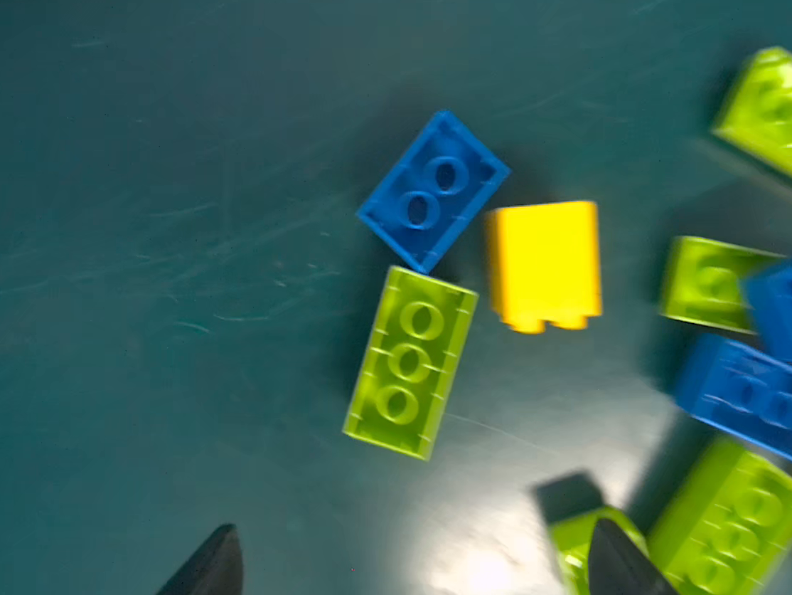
If a hook dragged the yellow brick at <544, 238> horizontally until it lined up with the picture's centre, would it move left or right?
left
To slide the yellow brick at <544, 238> toward the centre of the photo, which side of it should I push, right or left?
right
